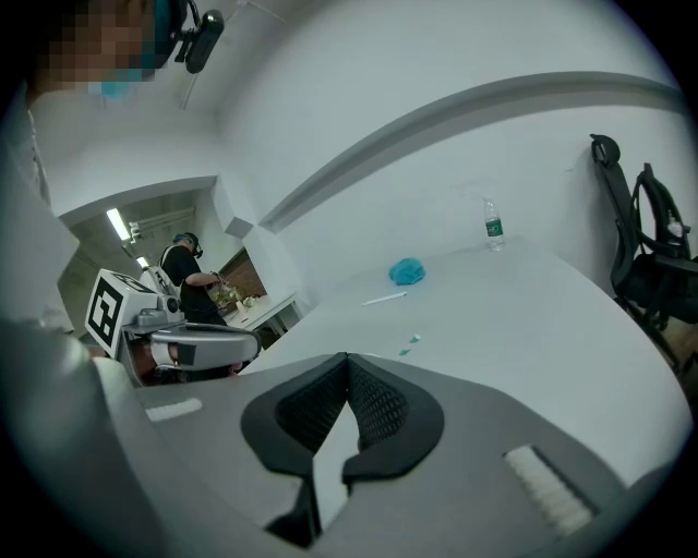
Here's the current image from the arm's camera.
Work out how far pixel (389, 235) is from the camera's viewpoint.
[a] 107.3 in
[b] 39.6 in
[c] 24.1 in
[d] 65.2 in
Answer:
[b]
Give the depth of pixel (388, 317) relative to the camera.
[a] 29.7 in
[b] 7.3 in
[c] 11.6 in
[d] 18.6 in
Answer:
[d]
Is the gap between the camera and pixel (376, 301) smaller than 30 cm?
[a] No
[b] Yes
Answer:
[a]
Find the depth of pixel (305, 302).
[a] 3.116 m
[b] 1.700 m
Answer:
[b]
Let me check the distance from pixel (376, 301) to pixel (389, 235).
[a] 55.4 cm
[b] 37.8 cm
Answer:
[a]
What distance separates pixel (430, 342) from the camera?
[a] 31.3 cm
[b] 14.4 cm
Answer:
[a]
